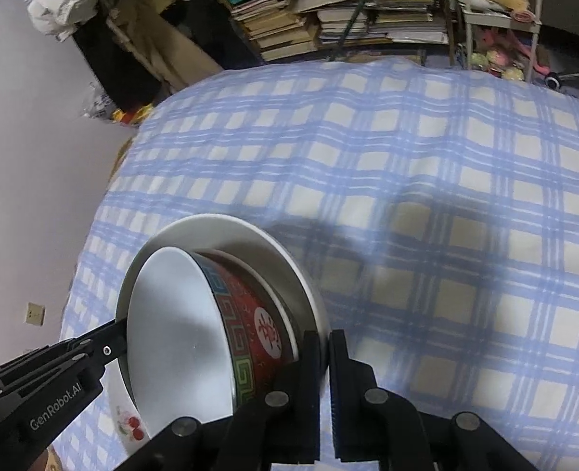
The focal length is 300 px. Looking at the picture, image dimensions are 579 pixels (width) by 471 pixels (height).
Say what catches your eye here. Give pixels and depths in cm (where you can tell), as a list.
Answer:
- table (486, 232): 19.7 cm
- pale wall (5, 160)
- plate (240, 227): 14.2 cm

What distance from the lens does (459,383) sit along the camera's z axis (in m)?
0.168

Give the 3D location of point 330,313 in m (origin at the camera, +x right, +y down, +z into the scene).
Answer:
(0.032, 0.062, 0.230)

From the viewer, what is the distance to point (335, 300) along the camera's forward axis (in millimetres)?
231

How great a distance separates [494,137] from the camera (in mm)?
218

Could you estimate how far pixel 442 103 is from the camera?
253 millimetres

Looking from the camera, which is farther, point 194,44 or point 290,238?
point 194,44

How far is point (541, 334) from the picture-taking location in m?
0.149

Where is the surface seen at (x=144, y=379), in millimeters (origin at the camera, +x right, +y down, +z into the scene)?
(-88, 82, 146)

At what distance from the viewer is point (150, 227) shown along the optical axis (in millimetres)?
358

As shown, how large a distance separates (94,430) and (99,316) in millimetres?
178

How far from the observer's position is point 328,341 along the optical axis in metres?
0.115

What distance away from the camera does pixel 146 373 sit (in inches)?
5.82

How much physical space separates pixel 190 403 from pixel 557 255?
0.278m

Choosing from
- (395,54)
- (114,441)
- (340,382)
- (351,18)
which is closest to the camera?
(340,382)

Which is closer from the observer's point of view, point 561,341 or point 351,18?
point 561,341

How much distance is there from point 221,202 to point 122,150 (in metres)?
0.438

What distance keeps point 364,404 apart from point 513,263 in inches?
7.30
